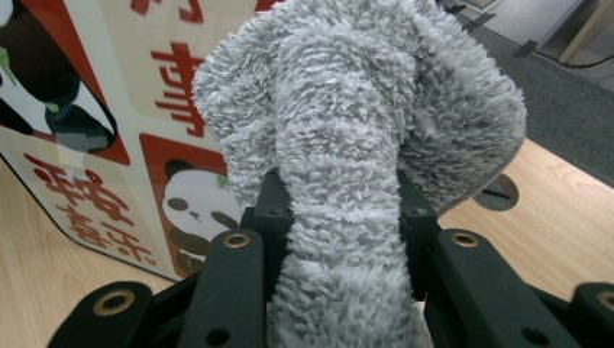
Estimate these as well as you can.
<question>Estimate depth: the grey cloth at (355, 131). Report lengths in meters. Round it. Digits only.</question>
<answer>0.08</answer>
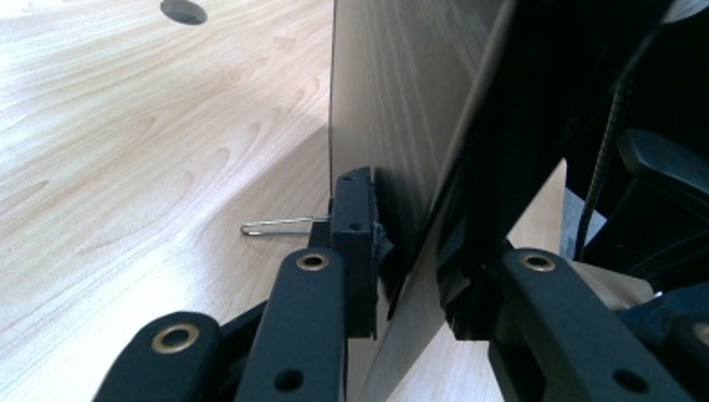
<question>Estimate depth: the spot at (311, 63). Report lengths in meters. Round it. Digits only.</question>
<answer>0.48</answer>
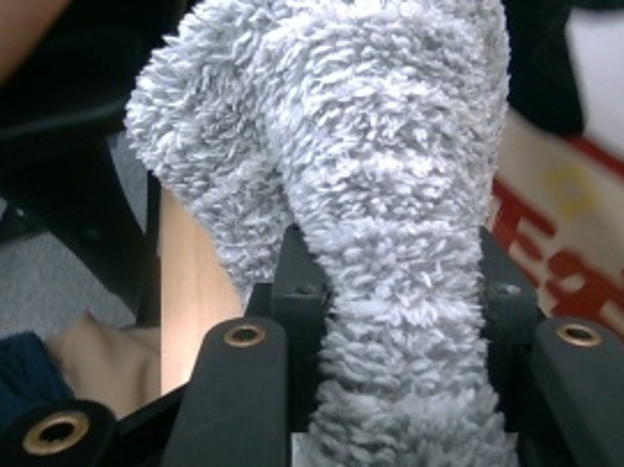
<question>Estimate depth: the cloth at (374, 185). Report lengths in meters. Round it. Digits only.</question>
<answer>0.08</answer>
